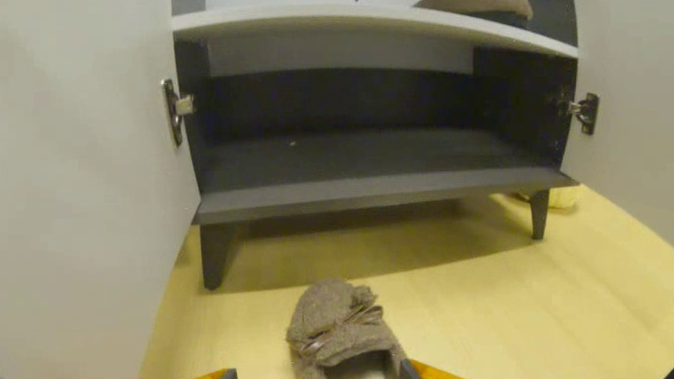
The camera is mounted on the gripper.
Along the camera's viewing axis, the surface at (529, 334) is 0.247 m out.
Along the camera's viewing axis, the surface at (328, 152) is 0.399 m out.
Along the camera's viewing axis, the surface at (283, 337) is 0.253 m out.
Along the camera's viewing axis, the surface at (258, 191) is 0.285 m out.
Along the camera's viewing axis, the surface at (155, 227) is 0.182 m out.
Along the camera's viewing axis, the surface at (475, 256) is 0.372 m out.
